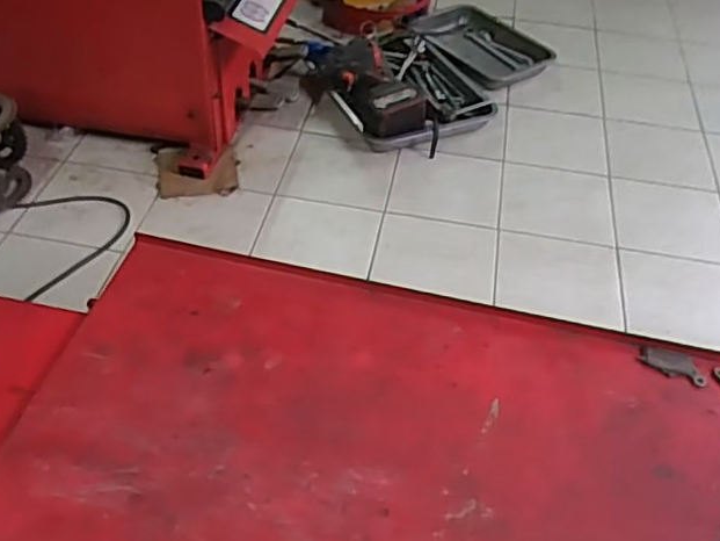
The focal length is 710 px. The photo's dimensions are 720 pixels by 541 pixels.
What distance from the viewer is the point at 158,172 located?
1.26m

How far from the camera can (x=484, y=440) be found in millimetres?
728

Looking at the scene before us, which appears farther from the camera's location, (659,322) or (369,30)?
(369,30)

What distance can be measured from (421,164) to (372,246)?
0.23 meters

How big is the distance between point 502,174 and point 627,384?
0.61 meters

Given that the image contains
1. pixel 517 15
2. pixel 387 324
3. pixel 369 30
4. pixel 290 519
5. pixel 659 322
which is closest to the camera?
pixel 290 519

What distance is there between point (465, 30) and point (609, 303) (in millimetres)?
798

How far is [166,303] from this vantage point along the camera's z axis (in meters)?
0.82

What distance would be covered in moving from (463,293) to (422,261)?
86mm

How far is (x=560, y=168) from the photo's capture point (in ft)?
4.36

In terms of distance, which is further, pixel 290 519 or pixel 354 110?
pixel 354 110

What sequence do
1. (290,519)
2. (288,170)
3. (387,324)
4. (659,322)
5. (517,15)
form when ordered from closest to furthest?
(290,519) < (387,324) < (659,322) < (288,170) < (517,15)

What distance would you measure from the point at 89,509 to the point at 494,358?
44.1 centimetres

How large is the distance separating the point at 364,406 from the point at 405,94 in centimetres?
72.3

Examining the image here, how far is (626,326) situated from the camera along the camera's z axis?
1073mm

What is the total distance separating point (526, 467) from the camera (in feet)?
2.33

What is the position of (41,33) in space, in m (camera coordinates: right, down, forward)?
(-0.569, -0.423, 1.263)

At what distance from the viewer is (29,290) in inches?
41.26

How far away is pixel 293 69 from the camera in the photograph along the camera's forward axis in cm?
149.3

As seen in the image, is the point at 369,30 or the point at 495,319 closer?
the point at 495,319

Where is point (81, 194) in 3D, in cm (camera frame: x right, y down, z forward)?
(-48.1, -13.1, 122.4)

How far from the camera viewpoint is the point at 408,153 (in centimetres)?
133.2

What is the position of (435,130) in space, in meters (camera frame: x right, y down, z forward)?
(0.139, -0.258, 1.320)
